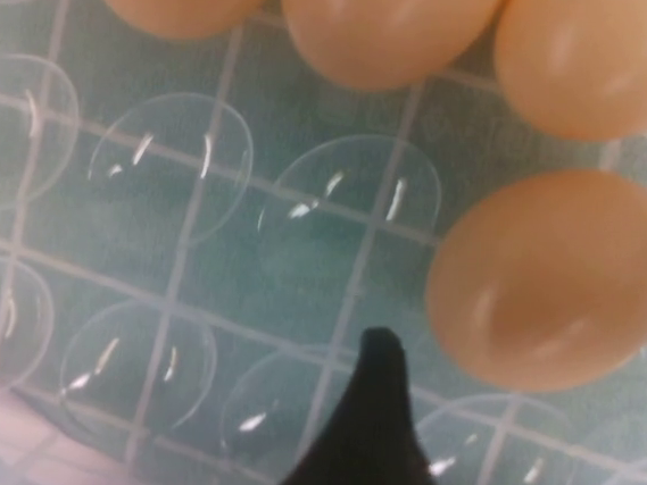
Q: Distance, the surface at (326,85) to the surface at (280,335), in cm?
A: approximately 7.1cm
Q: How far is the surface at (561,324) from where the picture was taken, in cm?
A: approximately 14.1cm
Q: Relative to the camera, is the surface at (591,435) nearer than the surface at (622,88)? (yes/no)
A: no
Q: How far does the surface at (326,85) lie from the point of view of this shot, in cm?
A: approximately 18.2cm
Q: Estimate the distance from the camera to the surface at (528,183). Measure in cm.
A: approximately 14.9cm
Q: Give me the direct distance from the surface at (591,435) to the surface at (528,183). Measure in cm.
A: approximately 7.8cm
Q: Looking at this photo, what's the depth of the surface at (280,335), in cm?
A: approximately 19.5cm
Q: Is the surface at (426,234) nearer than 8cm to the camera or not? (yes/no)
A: no
